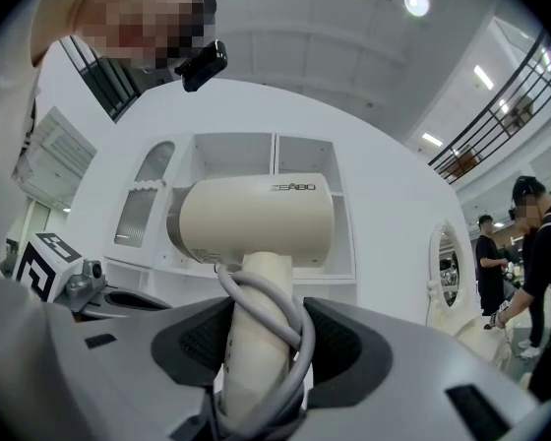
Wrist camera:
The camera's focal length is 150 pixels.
Question: Along the viewing direction, how far away is the spot at pixel (141, 198) (centimeters)? Roughly is fine.
Answer: The camera is separated from the spot at pixel (141, 198) by 50 centimeters.

Question: For this photo, is the spot at pixel (211, 124) or the spot at pixel (320, 305) closer to the camera?
Answer: For the spot at pixel (211, 124) versus the spot at pixel (320, 305), closer to the camera is the spot at pixel (320, 305).

Question: Need the closer of the hair dryer and the spot at pixel (181, 254) to the camera.
Answer: Of the hair dryer and the spot at pixel (181, 254), the shallower in depth is the hair dryer.

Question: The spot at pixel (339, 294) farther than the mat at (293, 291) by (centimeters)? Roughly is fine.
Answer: I can't tell, because I don't see any mat.

